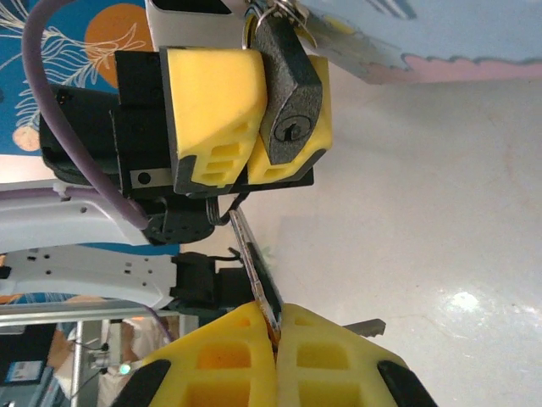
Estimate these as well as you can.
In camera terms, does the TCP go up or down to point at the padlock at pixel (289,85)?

up

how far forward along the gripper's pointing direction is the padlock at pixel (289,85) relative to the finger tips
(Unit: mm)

20

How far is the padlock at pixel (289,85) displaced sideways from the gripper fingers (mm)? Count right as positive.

+4

